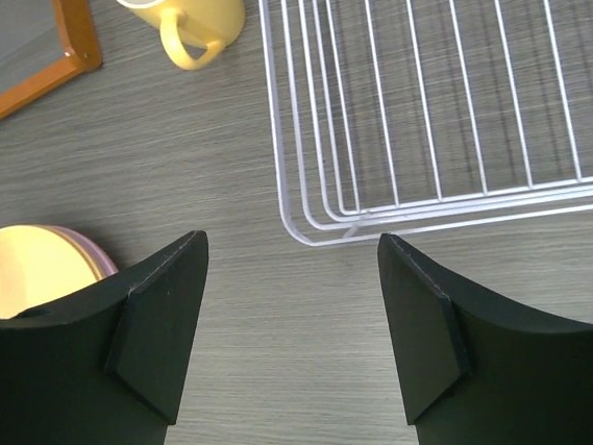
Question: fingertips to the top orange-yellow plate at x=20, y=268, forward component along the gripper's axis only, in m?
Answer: 0.121 m

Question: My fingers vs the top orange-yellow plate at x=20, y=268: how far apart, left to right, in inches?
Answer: left 11.0 in

